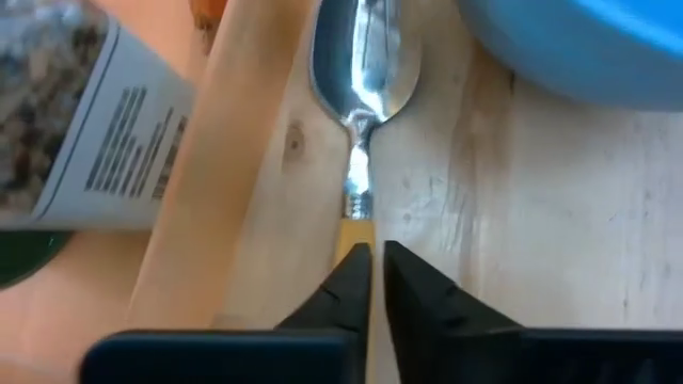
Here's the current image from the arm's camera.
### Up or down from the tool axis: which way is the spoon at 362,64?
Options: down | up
up

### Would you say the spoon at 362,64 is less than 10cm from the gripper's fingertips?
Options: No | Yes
Yes

